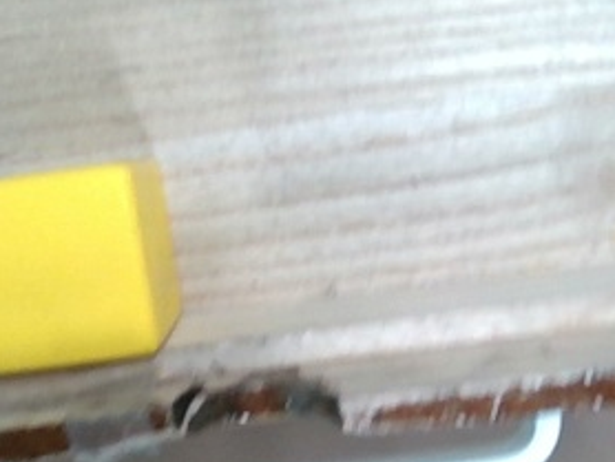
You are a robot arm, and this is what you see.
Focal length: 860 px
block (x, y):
(60, 273)
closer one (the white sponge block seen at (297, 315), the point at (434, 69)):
not in view
